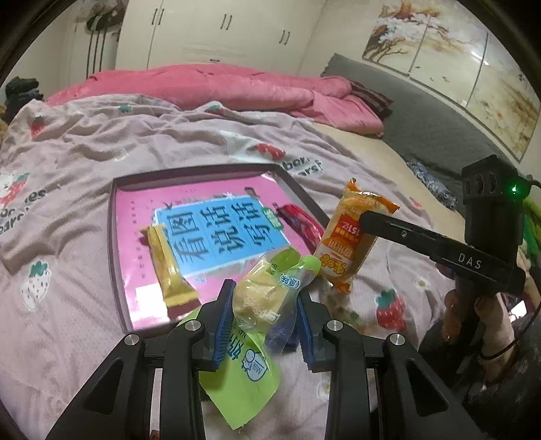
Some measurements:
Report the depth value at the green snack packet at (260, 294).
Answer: Approximately 9.7 centimeters.
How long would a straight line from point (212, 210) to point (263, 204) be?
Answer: roughly 8.7 centimeters
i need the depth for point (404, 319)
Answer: 23.4 centimeters or so.
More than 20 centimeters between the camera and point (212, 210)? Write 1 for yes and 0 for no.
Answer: 1
